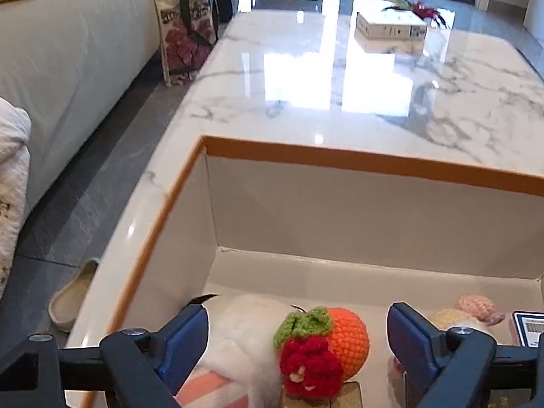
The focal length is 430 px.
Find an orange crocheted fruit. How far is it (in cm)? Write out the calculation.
Position in the image: (350, 342)
Edge pixels: (347, 309), (350, 378)
Span in the image = √((350 - 347)² + (378 - 309)²) = 69 px
Physical span ≈ 3.6 cm
Depth = focal length · physical span / span in the image = 430 · 3.6 / 69 = 22.4 cm
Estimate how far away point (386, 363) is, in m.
0.29
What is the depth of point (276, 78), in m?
0.58
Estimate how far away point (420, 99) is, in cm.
56.4
